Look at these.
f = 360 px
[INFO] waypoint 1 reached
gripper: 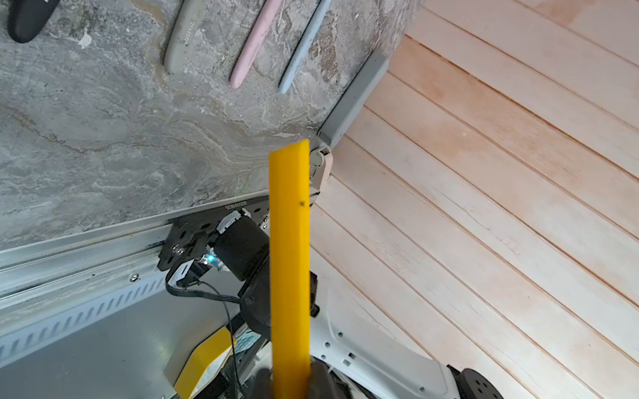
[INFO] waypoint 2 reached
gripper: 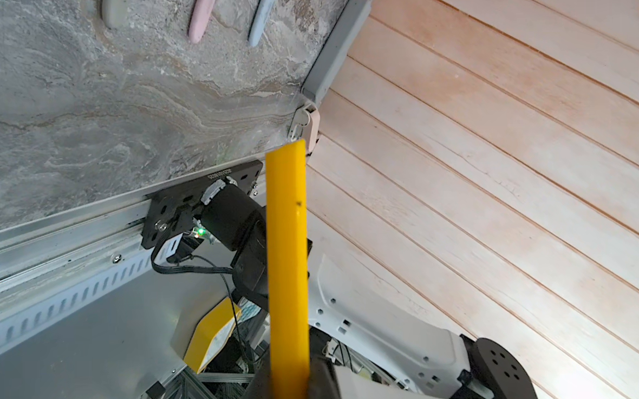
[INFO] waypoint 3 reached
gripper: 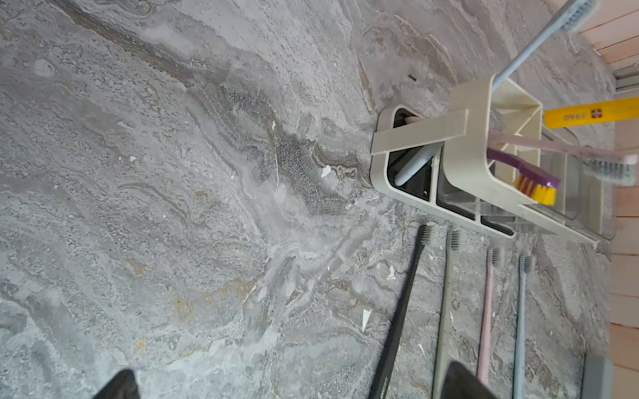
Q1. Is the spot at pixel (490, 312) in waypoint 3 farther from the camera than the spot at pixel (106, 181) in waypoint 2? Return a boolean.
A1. true

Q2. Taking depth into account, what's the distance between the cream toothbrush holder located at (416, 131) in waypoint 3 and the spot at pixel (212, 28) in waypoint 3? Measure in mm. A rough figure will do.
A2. 182 millimetres

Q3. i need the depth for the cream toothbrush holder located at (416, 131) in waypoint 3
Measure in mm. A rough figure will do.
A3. 311 millimetres

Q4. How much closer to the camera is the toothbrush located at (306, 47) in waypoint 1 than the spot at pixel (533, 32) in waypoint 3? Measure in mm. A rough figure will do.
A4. 196 millimetres

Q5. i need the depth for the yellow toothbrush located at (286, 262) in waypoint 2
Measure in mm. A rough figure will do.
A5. 87 millimetres

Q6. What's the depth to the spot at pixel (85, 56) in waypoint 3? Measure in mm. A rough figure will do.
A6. 214 millimetres

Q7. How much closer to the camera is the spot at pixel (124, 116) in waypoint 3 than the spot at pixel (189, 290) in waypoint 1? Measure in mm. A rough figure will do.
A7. 254 millimetres

